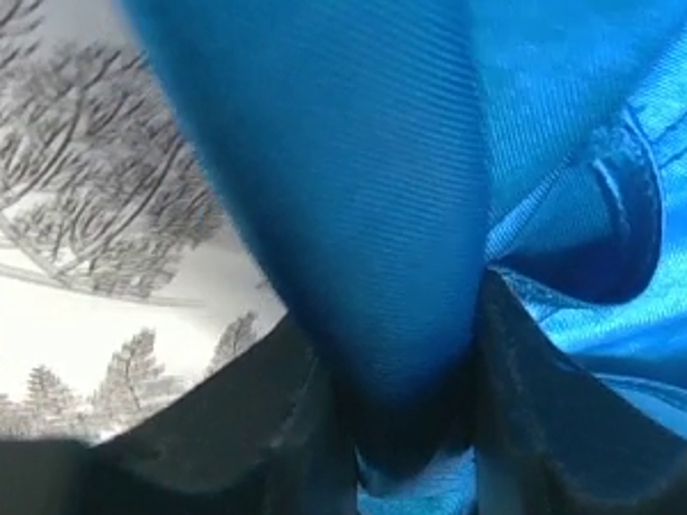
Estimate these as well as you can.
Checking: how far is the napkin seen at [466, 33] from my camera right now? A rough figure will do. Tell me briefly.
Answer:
Depth: 10 cm.
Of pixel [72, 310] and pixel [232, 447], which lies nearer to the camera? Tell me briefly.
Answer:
Going with pixel [232, 447].
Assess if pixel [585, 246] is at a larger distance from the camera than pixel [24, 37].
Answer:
Yes.
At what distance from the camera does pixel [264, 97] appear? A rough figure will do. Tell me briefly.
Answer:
About 10 cm.
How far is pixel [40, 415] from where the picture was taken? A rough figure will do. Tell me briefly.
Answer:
Estimated at 18 cm.
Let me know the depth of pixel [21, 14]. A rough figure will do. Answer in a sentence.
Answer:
It's roughly 10 cm from the lens.
